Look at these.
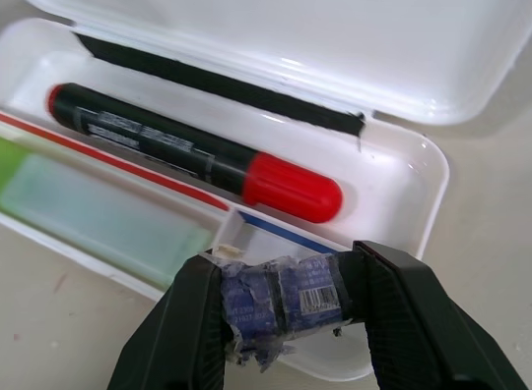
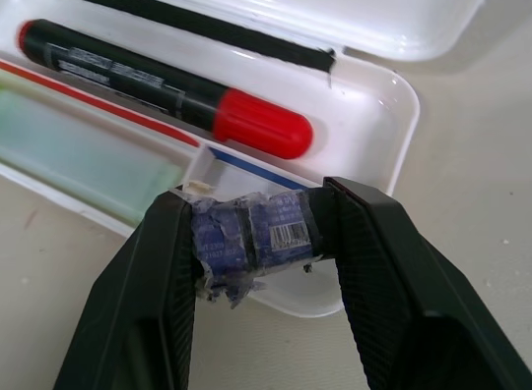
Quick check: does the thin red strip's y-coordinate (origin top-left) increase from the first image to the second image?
No
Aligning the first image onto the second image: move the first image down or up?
Up
